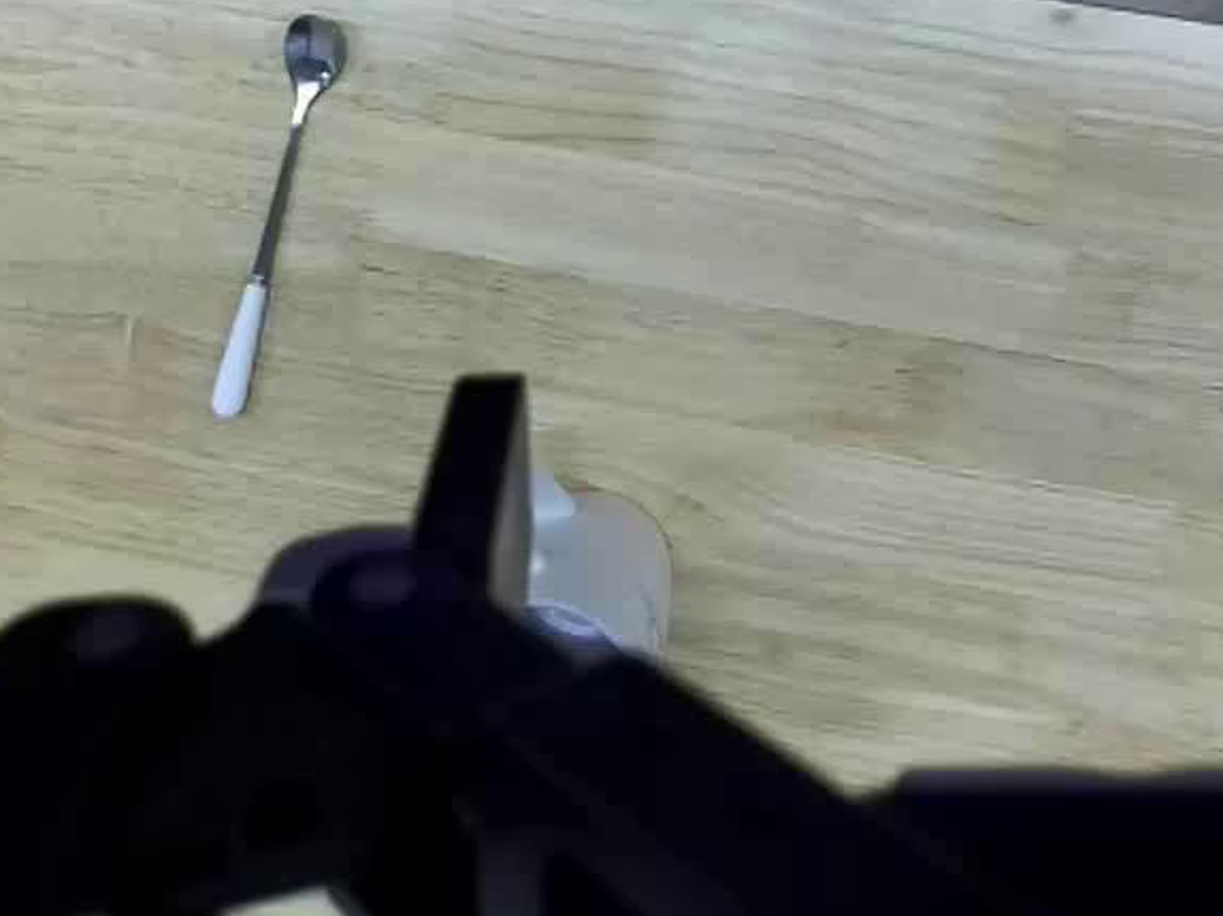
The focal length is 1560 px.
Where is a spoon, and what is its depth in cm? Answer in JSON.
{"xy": [310, 33], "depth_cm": 62.2}
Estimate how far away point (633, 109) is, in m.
0.622
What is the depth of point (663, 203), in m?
0.629
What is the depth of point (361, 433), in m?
0.666
